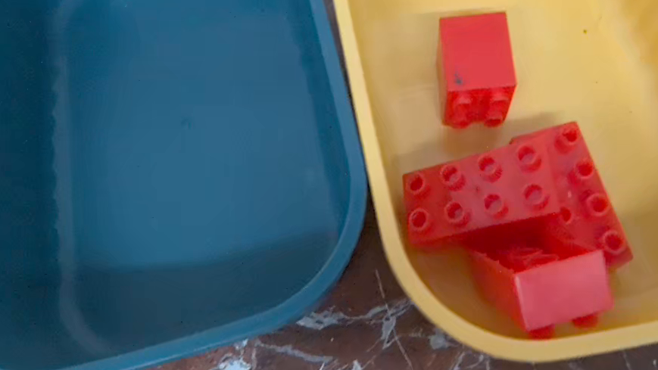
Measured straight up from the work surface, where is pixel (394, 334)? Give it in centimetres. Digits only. 0.0
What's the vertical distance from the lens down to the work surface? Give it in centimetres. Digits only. 23.8
